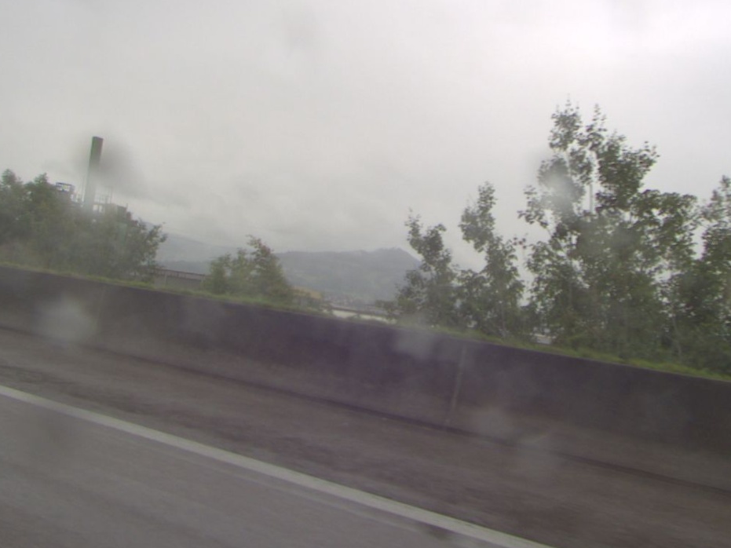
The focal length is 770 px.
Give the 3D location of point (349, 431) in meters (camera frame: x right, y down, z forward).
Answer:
(-0.17, 1.70, 8.65)

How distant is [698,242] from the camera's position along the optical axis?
20421 millimetres

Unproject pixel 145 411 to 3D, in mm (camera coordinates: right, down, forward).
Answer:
(-2339, 1418, 8266)

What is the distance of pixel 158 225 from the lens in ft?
80.4

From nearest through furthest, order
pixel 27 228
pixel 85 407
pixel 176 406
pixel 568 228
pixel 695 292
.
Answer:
pixel 85 407 → pixel 176 406 → pixel 568 228 → pixel 695 292 → pixel 27 228

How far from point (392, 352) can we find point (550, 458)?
8.88 ft

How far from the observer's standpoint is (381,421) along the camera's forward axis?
9.73 m

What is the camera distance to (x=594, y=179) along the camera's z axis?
651 inches

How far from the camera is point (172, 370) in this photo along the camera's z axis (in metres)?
12.1

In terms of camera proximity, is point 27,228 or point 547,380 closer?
point 547,380

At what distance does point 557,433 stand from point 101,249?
18.0 metres

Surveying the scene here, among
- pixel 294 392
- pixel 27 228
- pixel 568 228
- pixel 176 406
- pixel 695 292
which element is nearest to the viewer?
pixel 176 406

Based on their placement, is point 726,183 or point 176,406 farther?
point 726,183

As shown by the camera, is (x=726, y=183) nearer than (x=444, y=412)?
No

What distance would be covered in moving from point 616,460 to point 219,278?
652 inches

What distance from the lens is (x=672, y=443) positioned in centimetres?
844

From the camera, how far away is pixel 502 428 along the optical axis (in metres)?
9.37

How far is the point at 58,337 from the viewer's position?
1378 cm

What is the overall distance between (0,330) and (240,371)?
5561 mm

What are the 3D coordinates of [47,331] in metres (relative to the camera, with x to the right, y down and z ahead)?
(-5.72, 1.01, 14.04)

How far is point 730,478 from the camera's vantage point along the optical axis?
26.2ft

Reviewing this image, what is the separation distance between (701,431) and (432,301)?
13696 mm

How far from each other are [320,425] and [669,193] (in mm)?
12766
